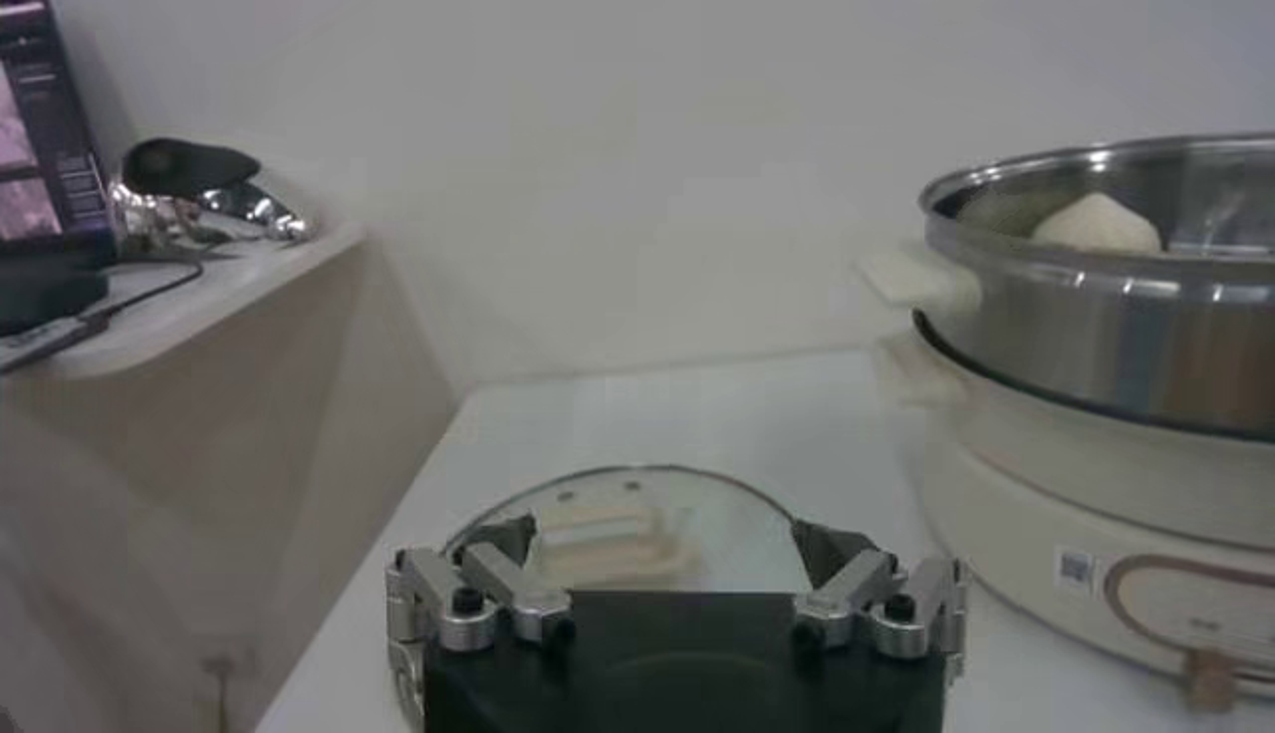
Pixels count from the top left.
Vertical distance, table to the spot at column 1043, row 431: 129 millimeters.
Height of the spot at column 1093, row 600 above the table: 43 millimeters.
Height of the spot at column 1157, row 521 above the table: 99 millimeters.
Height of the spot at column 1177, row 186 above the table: 191 millimeters.
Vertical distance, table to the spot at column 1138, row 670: 0 millimeters.
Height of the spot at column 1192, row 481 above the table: 125 millimeters.
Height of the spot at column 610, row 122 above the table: 263 millimeters.
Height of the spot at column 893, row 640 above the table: 221 millimeters.
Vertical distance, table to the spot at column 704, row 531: 0 millimeters.
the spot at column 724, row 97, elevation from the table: 271 millimeters.
